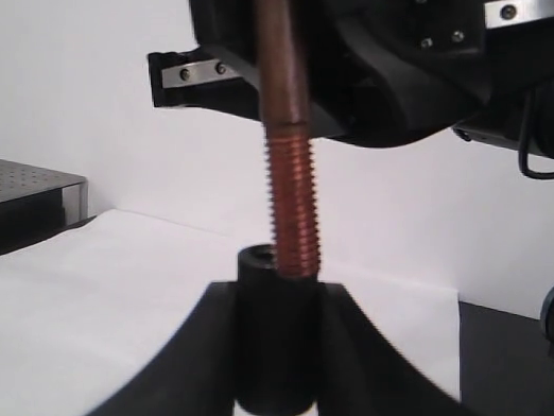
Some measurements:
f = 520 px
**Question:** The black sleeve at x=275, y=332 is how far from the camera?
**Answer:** 107 millimeters

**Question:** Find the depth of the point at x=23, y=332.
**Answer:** 550 millimeters

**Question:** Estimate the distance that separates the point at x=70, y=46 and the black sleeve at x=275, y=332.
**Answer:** 865 millimeters

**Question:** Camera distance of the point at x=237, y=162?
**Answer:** 817 millimeters

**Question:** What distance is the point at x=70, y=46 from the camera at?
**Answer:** 848 millimeters

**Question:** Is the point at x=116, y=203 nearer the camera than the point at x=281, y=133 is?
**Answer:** No

